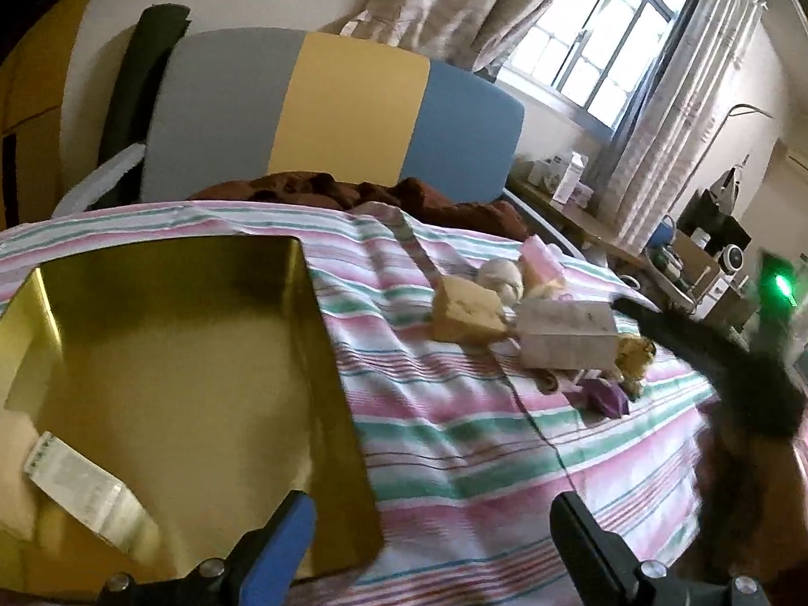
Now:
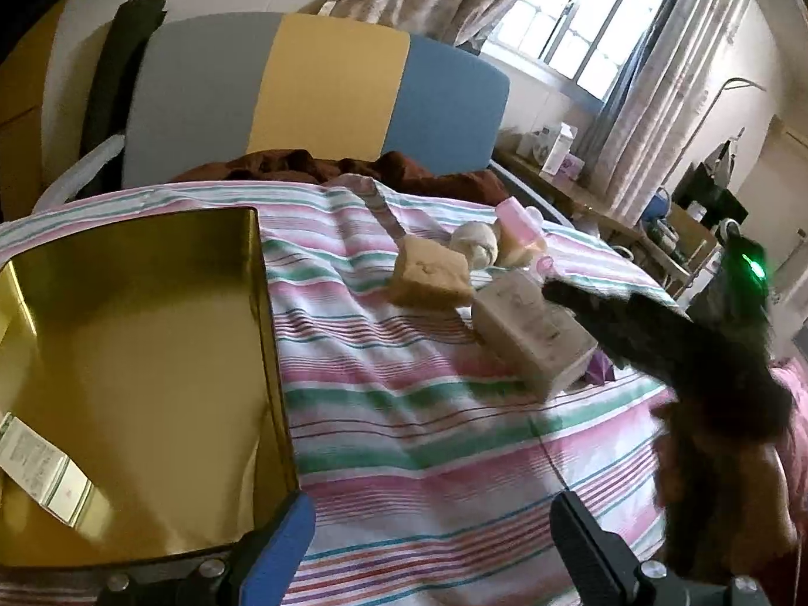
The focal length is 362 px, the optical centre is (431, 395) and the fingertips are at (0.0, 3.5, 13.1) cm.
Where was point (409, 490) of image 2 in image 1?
[455, 517]
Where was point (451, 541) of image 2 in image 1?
[492, 564]
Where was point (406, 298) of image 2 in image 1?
[445, 335]
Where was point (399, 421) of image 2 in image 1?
[443, 454]
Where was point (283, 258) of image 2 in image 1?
[322, 288]
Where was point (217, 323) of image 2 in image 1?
[253, 350]
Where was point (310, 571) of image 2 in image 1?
[370, 594]
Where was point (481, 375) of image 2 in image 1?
[515, 411]
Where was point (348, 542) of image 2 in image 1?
[403, 567]
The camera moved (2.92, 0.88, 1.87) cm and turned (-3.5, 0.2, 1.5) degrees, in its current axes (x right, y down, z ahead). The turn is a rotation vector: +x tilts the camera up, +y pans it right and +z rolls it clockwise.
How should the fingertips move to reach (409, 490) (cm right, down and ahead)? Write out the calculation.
Match in image 1: (455, 517)
Lens distortion: small
With the camera's turn undone = (455, 517) rotated by (3.5, -0.2, -1.5) degrees = (456, 492)
Parallax in x = 456 − 409 = 47 px
Pixels from centre = 456 − 431 = 25 px
Depth = (focal length × move right − pixels from centre × move ahead) ÷ parallax = (362 × 2.92 − 25 × 1.87) ÷ 47 = (1057.04 − 46.75) ÷ 47 = 1010.29 ÷ 47 = 21.5 cm
Right of the camera ≈ -1.3 cm
Down from the camera ≈ 5.8 cm
Offset = (right, down, depth) − fingertips = (-1.3, 5.8, 21.5) − (0.0, 3.5, 13.1) = (-1.3, 2.3, 8.4) cm
Is that point where the fingertips would close? no
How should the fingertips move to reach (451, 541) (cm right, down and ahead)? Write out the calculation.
Match in image 1: (492, 564)
Lens distortion: too large to triangulate
Estimated depth ≈ 19.7 cm
Right of the camera ≈ 1.2 cm
Down from the camera ≈ 8.5 cm
Offset = (right, down, depth) − fingertips = (1.2, 8.5, 19.7) − (0.0, 3.5, 13.1) = (1.2, 5.0, 6.6) cm
Is that point where the fingertips would close? no
